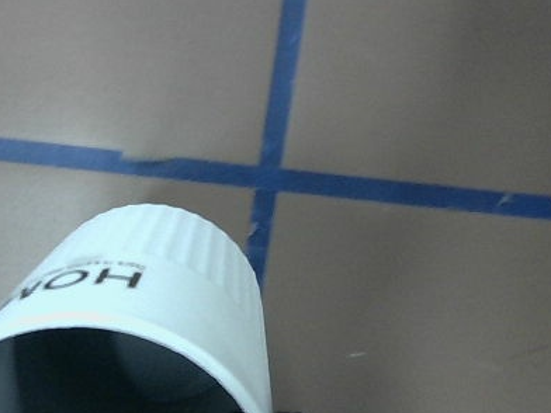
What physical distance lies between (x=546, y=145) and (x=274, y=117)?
113 mm

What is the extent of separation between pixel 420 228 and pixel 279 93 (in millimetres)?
84

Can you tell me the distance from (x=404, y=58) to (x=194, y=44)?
0.282ft

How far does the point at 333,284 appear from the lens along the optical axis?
0.288m

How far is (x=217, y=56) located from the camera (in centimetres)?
27.1

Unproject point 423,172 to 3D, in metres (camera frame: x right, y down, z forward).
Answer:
(0.062, -0.014, 0.282)

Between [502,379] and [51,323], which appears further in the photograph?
[502,379]

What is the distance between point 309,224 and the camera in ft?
0.930

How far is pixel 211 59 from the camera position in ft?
0.887

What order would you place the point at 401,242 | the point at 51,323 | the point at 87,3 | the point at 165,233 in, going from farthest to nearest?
the point at 401,242
the point at 87,3
the point at 165,233
the point at 51,323

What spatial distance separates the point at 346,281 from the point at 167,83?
11.5cm

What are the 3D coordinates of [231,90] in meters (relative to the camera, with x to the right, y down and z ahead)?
(-0.019, -0.048, 0.273)

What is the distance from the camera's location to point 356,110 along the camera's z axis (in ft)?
0.907

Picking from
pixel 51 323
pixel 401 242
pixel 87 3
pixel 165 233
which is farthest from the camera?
pixel 401 242

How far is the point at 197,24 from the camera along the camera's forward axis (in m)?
0.268

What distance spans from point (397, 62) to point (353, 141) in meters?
0.036

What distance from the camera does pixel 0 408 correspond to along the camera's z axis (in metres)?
0.173

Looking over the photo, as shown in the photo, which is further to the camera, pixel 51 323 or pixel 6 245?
pixel 6 245

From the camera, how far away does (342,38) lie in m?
0.271

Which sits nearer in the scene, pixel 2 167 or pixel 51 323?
pixel 51 323

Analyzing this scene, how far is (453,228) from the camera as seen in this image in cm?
28.6

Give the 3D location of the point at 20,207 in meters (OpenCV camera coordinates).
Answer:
(-0.112, 0.000, 0.277)
